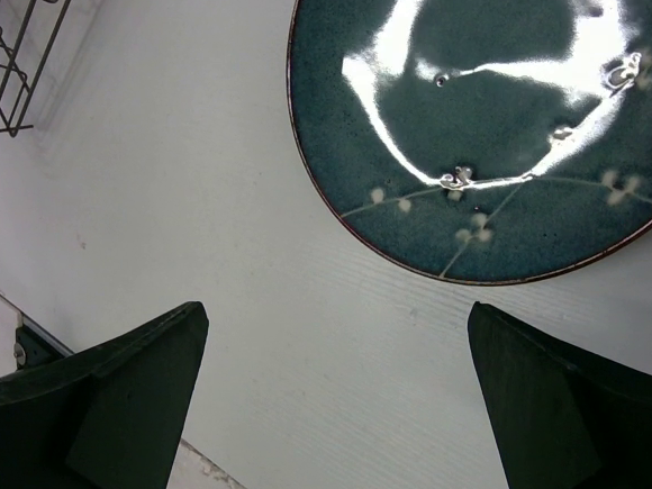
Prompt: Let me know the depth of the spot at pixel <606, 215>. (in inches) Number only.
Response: 7.2

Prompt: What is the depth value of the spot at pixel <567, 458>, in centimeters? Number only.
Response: 8.2

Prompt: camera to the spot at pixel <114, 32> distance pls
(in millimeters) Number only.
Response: 377

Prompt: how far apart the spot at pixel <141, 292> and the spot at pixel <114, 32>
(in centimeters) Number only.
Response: 22.9

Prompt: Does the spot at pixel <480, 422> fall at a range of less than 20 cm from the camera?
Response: No.

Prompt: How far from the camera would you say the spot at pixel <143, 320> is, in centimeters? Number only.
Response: 42.1

